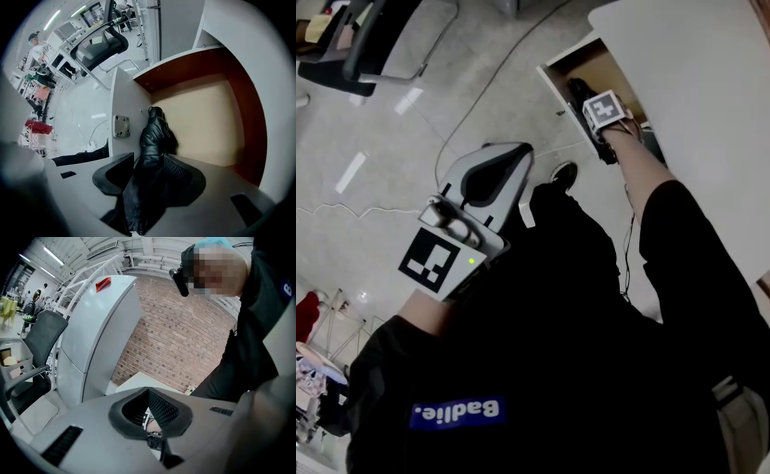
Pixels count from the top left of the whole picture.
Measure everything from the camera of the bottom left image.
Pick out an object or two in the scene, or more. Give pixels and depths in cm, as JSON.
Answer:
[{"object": "tall white cabinet", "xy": [97, 329], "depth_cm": 39.9}, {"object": "brick wall", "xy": [185, 343], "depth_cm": 91.5}]

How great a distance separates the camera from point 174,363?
36.36 inches

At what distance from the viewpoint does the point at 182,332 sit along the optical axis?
0.924 m

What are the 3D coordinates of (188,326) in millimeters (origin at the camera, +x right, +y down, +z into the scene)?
(596, -409, 917)

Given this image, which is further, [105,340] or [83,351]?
[105,340]

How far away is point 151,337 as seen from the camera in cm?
96.9

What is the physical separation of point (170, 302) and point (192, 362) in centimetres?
99.5

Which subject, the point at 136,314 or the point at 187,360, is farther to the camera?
the point at 187,360

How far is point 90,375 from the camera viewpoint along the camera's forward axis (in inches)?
20.15

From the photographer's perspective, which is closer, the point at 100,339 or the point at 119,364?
the point at 100,339

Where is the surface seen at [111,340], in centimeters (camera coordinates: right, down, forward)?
(-33.6, -12.2, 60.2)

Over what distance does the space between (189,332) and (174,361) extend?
0.499 metres

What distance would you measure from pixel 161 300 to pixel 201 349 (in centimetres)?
98.0

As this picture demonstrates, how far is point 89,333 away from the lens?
0.402 metres

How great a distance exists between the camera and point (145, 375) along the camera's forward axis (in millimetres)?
915

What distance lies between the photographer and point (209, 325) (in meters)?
0.878

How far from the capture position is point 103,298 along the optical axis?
393 mm

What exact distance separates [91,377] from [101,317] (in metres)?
0.517
